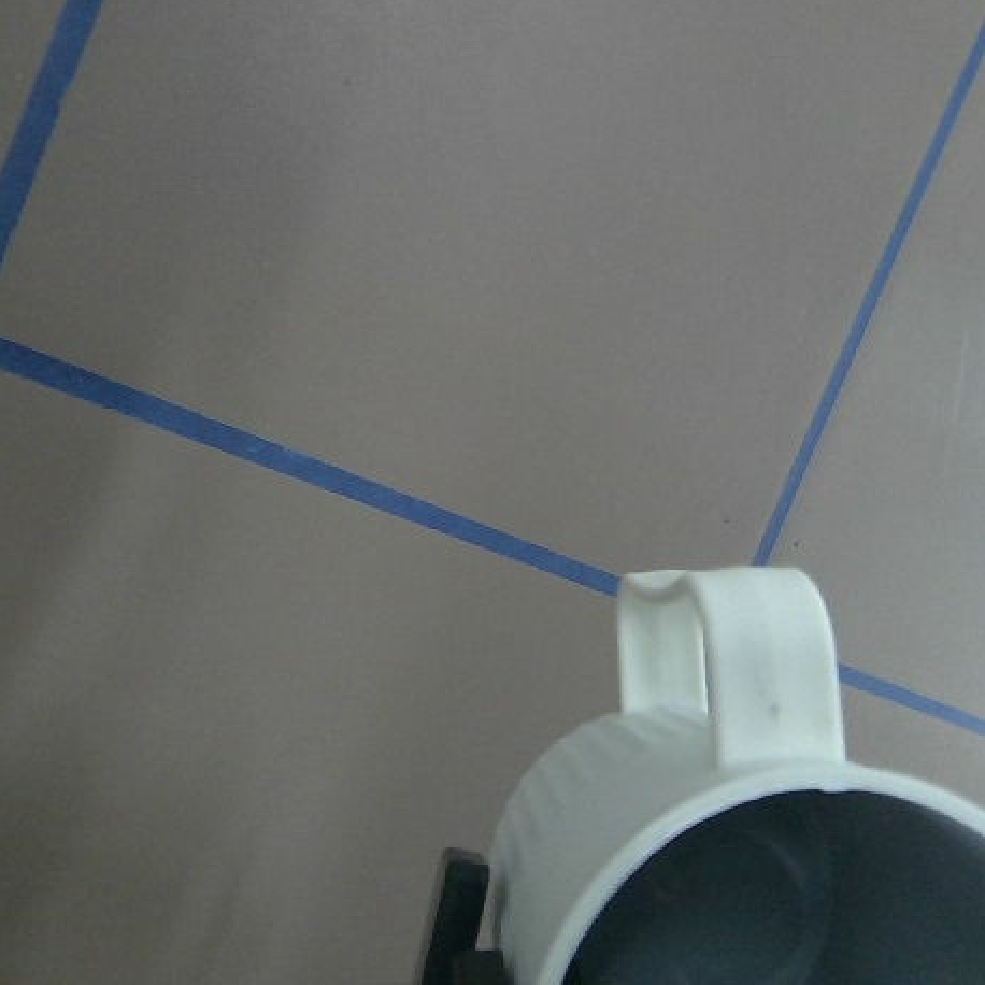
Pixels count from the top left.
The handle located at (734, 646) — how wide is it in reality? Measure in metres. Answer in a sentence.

I'd say 0.031 m.

